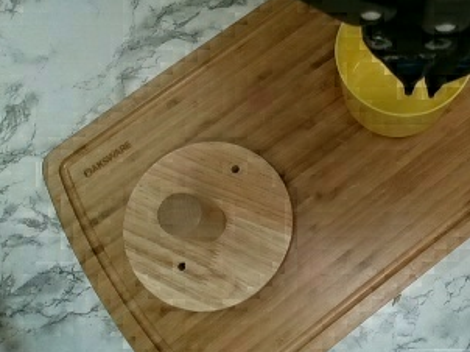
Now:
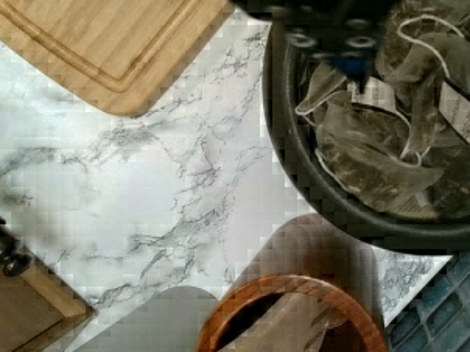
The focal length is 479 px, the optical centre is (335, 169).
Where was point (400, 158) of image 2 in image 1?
out of view
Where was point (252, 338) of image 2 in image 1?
out of view
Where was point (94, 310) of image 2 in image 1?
out of view
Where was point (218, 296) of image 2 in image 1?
out of view
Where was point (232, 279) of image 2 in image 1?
out of view
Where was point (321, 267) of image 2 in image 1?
out of view
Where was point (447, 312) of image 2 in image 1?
out of view
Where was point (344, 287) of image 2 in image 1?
out of view
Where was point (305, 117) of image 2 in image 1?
out of view
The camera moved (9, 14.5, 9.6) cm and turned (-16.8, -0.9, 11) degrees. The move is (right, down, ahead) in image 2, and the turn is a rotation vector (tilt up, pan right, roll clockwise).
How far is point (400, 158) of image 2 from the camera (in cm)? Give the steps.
Same point in image 1: out of view, so can't triangulate
Estimated depth ≈ 20.2 cm
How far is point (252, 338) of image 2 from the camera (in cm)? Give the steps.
Same point in image 1: out of view, so can't triangulate
Estimated depth ≈ 23.0 cm
